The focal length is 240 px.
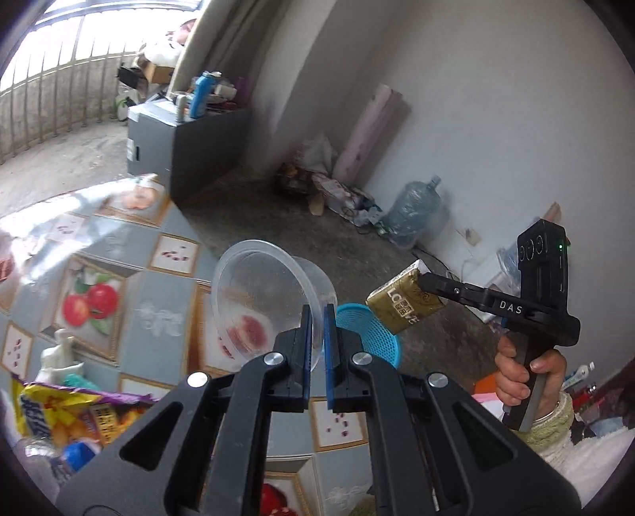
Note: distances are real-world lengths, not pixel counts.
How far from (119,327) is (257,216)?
0.994 meters

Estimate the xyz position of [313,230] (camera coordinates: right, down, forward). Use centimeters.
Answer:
(-2.9, -11.8, 125.4)

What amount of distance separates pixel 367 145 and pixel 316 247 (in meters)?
0.774

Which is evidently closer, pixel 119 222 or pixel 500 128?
pixel 119 222

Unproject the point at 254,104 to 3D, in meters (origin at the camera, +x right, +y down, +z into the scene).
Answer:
(-0.370, -0.856, 1.180)

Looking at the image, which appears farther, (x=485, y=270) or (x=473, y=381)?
(x=485, y=270)

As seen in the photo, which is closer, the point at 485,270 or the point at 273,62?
the point at 273,62

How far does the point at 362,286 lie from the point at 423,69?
1396 millimetres

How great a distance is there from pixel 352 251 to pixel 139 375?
1.149 meters

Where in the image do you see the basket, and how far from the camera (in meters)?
[369,334], 0.776 meters

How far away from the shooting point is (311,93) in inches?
46.17

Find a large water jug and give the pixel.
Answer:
(415, 210)

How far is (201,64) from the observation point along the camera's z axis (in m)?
0.856

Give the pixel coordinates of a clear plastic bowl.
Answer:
[262, 302]

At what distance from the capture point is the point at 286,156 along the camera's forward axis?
1438mm

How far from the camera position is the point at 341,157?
1505 mm

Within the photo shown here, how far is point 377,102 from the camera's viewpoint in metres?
1.208

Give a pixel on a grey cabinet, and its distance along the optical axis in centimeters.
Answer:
[179, 147], 76.8 centimeters

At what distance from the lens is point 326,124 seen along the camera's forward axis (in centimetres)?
151.6

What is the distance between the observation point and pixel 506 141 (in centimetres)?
105.1

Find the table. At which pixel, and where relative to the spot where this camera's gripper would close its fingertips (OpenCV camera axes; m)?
(139,285), offset (-0.222, 0.005, 0.109)

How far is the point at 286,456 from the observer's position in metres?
0.183
